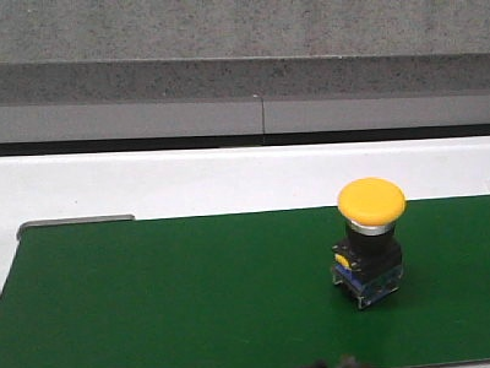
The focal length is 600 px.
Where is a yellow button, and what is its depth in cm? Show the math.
Location: (371, 201)
Edges: (338, 202), (404, 202)
Apparent size = 404 − 338 = 66 px
Physical size ≈ 3.7 cm
Depth = focal length × physical size ÷ apparent size = 600 × 3.7 ÷ 66 = 33.6 cm
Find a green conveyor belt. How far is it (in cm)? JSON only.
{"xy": [126, 309], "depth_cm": 36.8}
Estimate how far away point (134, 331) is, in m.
0.36
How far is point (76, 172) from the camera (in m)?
0.57
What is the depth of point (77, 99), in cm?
55.4
